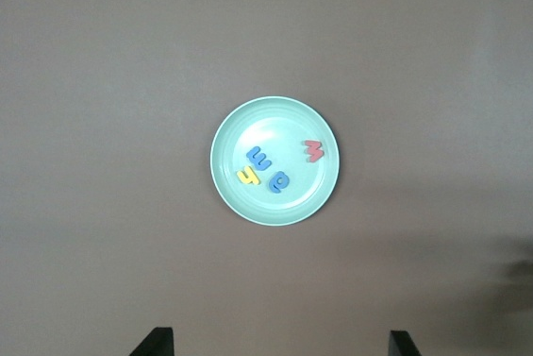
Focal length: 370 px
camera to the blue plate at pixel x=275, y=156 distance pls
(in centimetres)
58.0 centimetres

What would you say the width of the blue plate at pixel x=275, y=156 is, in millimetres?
199 millimetres

